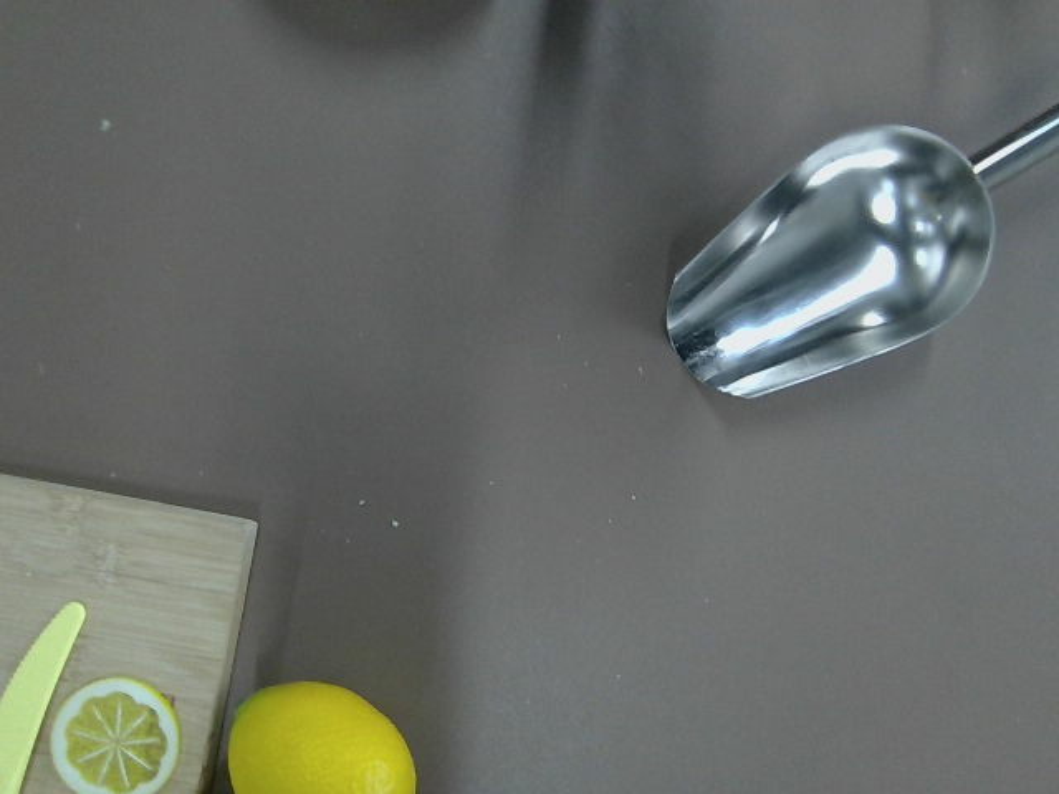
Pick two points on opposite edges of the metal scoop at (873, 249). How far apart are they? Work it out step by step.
Real size: about 10.1 cm
Endpoints: (830, 142), (911, 341)
Apparent size = sqrt((911 - 830)^2 + (341 - 142)^2) = 215 px
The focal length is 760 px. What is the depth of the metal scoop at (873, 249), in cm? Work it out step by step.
Distance = focal length * real size / apparent size = 760 * 10.1 / 215 = 35.7 cm
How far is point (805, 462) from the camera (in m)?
0.387
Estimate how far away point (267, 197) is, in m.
0.392
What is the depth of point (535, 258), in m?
0.391
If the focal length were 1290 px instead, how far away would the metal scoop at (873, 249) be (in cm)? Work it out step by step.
Distance = focal length * real size / apparent size = 1290 * 10.1 / 215 = 60.6 cm
